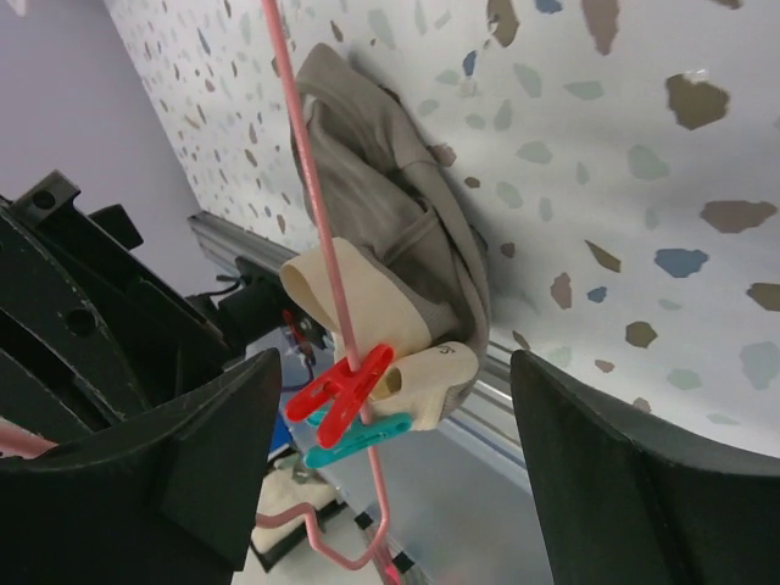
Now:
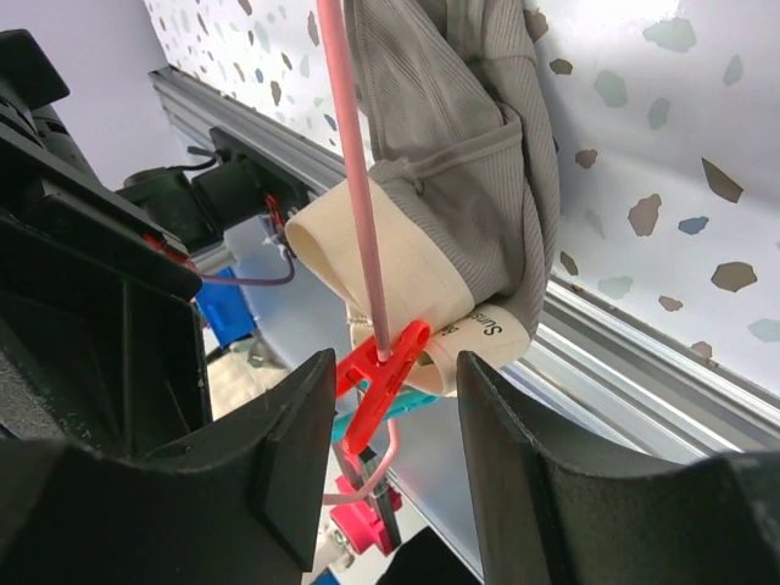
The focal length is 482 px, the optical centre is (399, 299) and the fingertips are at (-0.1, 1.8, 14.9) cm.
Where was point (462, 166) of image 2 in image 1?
[407, 253]
